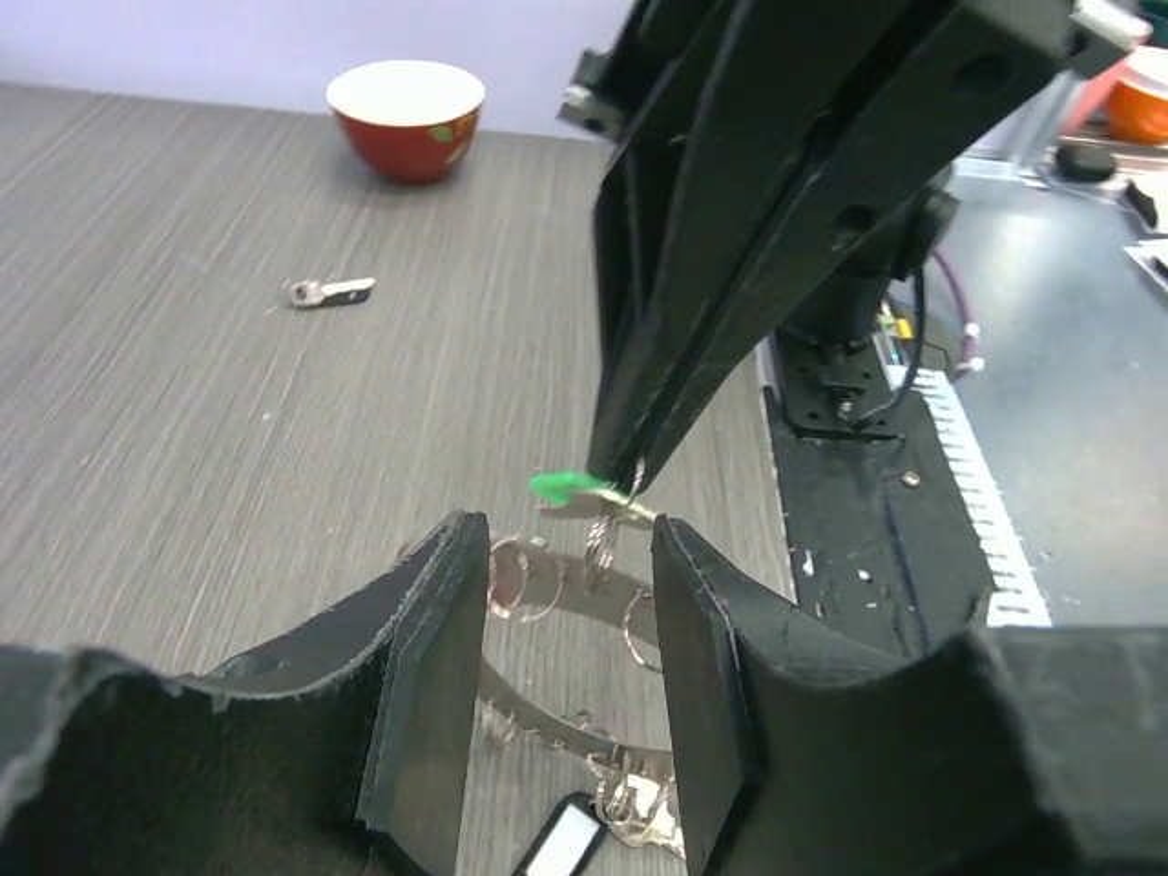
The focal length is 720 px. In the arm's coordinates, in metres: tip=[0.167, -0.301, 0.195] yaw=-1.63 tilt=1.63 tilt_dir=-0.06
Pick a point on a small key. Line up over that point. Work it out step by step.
Small key: pixel (311, 292)
Where the gripper would land: (555, 799)
Error right in the image: about -0.165 m
Error up in the image: about 0.304 m
Image right, in the arm's axes = (cos(yaw), sin(yaw)) = (cos(-1.63), sin(-1.63)) = (-0.059, -0.998)
Image up, in the arm's axes = (-sin(yaw), cos(yaw)) = (0.998, -0.059)
Move = error right * image right + error up * image up = -0.165 * (-0.059, -0.998) + 0.304 * (0.998, -0.059) = (0.313, 0.147) m
Target = tip + move = (0.167, -0.301) + (0.313, 0.147) = (0.480, -0.154) m
Distance to move = sqrt(0.313^2 + 0.147^2) = 0.346 m
Lined up before moving (within 0.02 m)? 0.346 >= 0.02, so no
